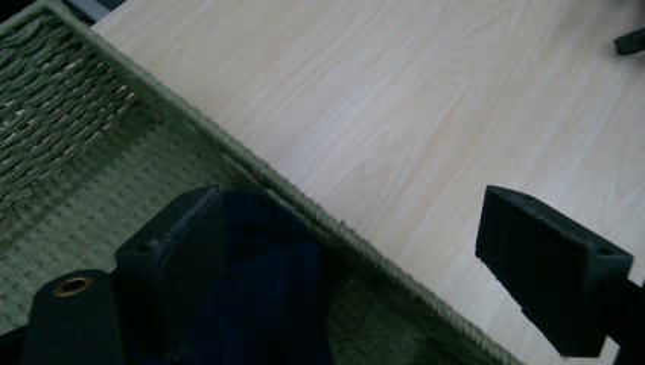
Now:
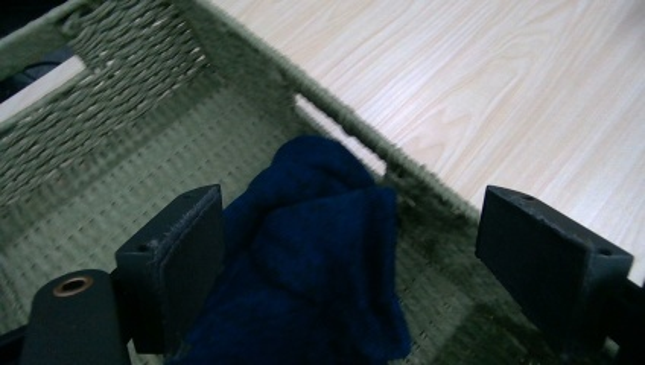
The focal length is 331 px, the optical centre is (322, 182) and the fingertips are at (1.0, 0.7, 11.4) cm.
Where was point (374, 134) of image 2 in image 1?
[290, 189]
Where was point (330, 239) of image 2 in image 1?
[250, 309]
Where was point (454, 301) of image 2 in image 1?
[406, 337]
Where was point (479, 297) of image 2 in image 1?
[430, 331]
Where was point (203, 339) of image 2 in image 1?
out of view
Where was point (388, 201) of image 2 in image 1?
[309, 260]
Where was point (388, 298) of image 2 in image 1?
[317, 364]
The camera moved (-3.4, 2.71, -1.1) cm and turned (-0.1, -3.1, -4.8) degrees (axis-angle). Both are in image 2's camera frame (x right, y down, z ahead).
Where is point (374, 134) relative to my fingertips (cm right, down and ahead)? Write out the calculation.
Match in image 1: (290, 189)
Lens distortion: small
Without the rotation = (290, 189) rotated by (0.1, 3.1, 4.8) degrees = (308, 186)
Disparity in x = 308 - 374 = -66 px
Pixels from centre = 308 - 322 = -14 px
Depth = (focal length · move right - pixels from centre · move ahead) / disparity = (331 · (-3.4) - (-14) · (-1.1)) / (-66) = (-1125.4 - 15.4) / (-66) = -1140.8 / (-66) = 17.3 cm
Right of the camera = (x - centre x) · depth / focal length = (374 - 322) · 17.3 / 331 = 2.7 cm
Down from the camera = (y - centre y) · depth / focal length = (134 - 182) · 17.3 / 331 = -2.5 cm
Offset = (right, down, depth) - fingertips = (2.7, -2.5, 17.3) - (1.0, 0.7, 11.4) = (1.7, -3.2, 5.9) cm
If I closed now, would that point be between the fingertips? no
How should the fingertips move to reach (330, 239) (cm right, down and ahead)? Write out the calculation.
Match in image 1: (250, 309)
Lens distortion: small
Without the rotation = (250, 309) rotated by (0.1, 3.1, 4.8) degrees = (258, 301)
Disparity in x = 258 - 330 = -72 px
Pixels from centre = 258 - 322 = -64 px
Depth = (focal length · move right - pixels from centre · move ahead) / disparity = (331 · (-3.4) - (-64) · (-1.1)) / (-72) = (-1125.4 - 70.4) / (-72) = -1195.8 / (-72) = 16.6 cm
Right of the camera = (x - centre x) · depth / focal length = (330 - 322) · 16.6 / 331 = 0.4 cm
Down from the camera = (y - centre y) · depth / focal length = (239 - 182) · 16.6 / 331 = 2.9 cm
Offset = (right, down, depth) - fingertips = (0.4, 2.9, 16.6) - (1.0, 0.7, 11.4) = (-0.6, 2.2, 5.2) cm
If I closed now, would that point be between the fingertips? no
